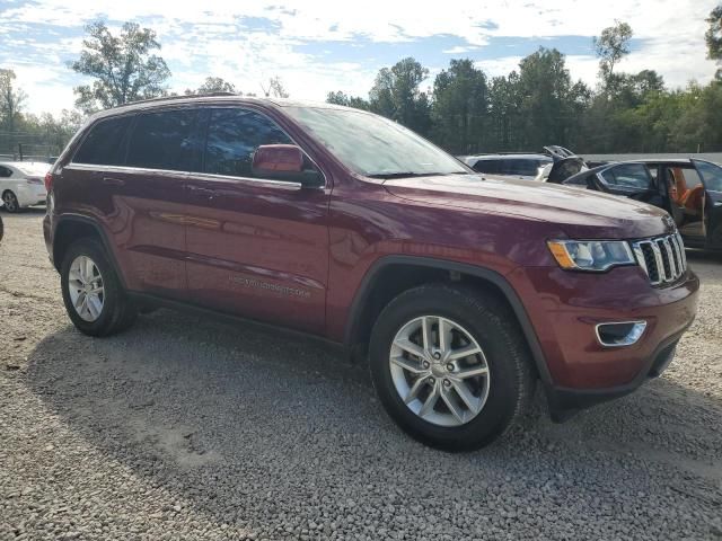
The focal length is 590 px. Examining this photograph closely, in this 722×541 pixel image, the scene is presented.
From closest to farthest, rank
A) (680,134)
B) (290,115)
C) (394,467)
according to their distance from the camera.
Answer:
(394,467) → (290,115) → (680,134)

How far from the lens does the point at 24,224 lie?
13.0 m

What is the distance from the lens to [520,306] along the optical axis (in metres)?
2.65

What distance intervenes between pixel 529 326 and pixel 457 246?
494mm

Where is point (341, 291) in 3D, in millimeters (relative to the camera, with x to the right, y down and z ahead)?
(-108, 114, 3193)

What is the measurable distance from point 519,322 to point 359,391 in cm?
138

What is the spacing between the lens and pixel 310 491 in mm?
2623

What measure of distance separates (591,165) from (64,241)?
1033cm

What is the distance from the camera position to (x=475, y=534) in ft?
7.65

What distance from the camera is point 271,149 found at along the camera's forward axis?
10.4ft

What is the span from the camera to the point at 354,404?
3.56 m

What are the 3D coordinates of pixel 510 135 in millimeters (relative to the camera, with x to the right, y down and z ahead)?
(19361, -17462, 75812)

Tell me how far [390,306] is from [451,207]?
1.94 feet

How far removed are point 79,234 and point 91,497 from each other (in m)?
2.85

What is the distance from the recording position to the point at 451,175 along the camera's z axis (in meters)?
3.75

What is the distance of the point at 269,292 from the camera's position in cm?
349

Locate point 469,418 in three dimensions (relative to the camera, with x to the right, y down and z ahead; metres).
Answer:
(0.53, 0.72, 2.85)

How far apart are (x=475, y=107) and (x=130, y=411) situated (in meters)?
80.5

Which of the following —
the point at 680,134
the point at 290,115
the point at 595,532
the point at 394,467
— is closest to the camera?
the point at 595,532

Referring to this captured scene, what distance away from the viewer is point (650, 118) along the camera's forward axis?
6750 cm

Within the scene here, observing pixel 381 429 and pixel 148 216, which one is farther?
pixel 148 216

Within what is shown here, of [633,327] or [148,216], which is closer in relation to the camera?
[633,327]

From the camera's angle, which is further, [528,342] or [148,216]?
[148,216]
